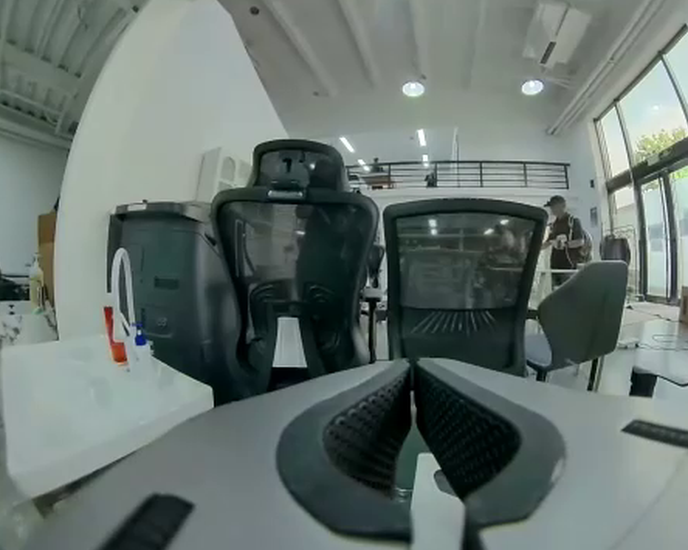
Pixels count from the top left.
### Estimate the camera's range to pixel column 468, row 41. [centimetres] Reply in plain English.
From where the picture was taken, pixel column 468, row 41 is about 275.8 centimetres away.

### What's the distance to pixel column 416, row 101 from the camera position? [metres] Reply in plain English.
The camera is separated from pixel column 416, row 101 by 4.570 metres.

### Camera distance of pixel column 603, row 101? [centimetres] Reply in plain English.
From the viewpoint of this photo, pixel column 603, row 101 is 195.9 centimetres away.

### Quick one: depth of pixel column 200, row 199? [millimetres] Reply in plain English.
From the lens, pixel column 200, row 199 is about 2119 millimetres away.

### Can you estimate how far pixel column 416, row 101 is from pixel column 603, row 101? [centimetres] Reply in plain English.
The vector from pixel column 603, row 101 to pixel column 416, row 101 has a length of 436.0 centimetres.

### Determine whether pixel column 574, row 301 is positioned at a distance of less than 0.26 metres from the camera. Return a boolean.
False

